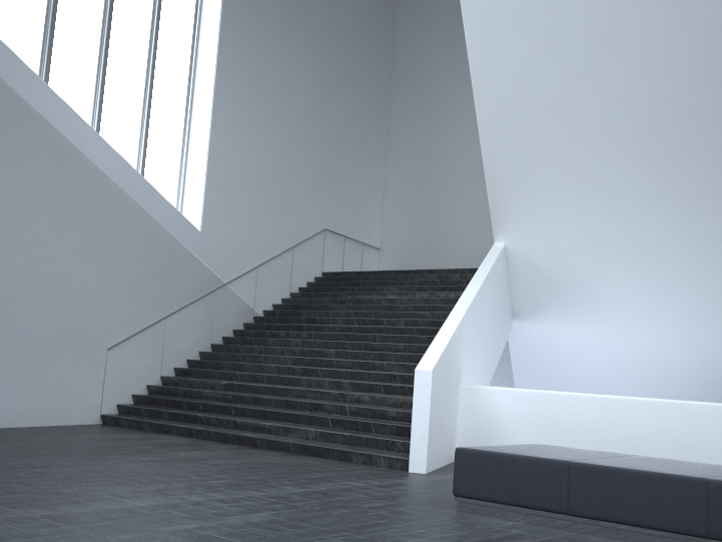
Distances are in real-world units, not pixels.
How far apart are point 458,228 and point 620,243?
9.55 metres

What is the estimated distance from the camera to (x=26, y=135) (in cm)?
1378

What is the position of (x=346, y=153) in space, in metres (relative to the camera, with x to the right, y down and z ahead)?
(-0.37, -3.11, 23.59)

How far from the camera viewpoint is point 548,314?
17311 millimetres

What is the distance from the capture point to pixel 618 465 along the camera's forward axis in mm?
7205

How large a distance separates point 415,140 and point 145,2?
32.7ft

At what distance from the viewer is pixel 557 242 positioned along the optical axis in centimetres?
1551

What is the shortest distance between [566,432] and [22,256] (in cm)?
845

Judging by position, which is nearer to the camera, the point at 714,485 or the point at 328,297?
the point at 714,485

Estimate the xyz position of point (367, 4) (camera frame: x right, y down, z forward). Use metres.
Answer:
(0.17, -7.37, 24.54)

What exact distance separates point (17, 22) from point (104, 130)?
8.10 feet

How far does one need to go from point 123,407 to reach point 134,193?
3.75 meters

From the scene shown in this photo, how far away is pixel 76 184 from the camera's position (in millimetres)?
14741

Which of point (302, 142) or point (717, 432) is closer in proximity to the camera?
point (717, 432)

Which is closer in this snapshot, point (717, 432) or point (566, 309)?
point (717, 432)

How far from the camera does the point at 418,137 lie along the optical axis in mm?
25165

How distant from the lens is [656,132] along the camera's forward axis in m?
12.3

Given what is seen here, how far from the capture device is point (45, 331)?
14.2 metres

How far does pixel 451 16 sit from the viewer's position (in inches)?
981

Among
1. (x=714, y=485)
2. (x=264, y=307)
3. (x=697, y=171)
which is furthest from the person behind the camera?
(x=264, y=307)

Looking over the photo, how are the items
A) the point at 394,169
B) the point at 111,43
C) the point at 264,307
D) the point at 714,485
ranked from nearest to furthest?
the point at 714,485 → the point at 111,43 → the point at 264,307 → the point at 394,169

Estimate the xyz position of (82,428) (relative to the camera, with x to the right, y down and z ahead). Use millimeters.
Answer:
(-4383, 2479, 14271)

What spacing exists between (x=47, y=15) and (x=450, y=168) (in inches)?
479
